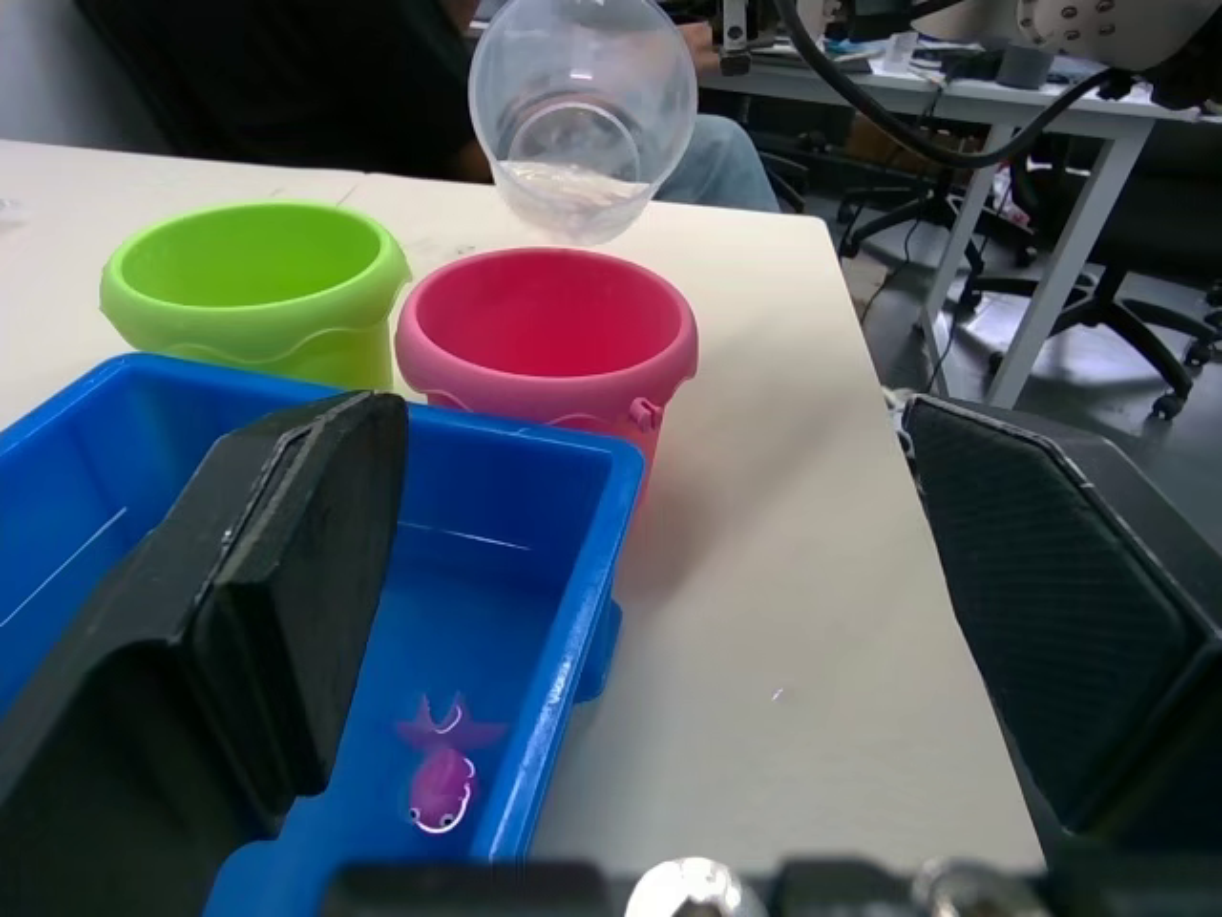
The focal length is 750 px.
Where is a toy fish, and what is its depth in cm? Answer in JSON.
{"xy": [443, 782], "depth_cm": 20.8}
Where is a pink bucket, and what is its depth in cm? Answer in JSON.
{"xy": [545, 335], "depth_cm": 32.8}
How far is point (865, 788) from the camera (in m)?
0.234
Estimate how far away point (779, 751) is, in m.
0.242
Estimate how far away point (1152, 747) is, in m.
0.061
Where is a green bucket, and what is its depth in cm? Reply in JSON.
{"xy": [270, 310], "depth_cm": 26.6}
